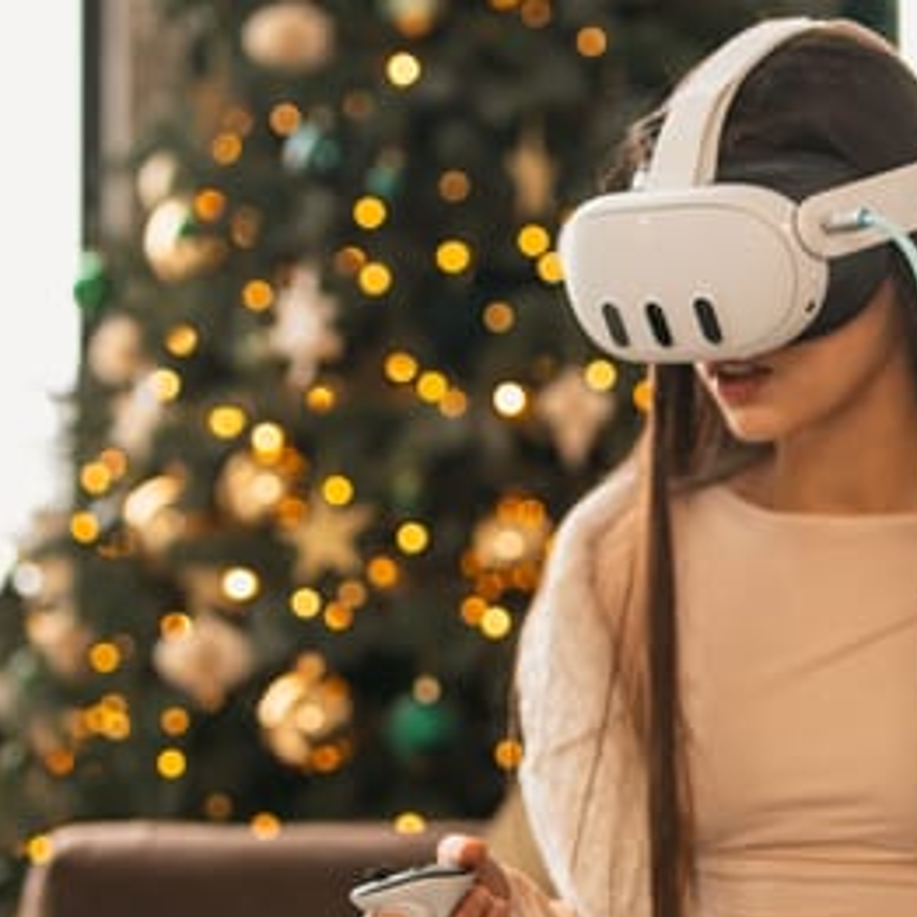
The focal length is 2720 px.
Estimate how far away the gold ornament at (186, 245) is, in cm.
346.1
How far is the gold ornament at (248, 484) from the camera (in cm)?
335.7
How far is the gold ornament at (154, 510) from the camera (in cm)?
341.6
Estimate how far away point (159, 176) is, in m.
3.557
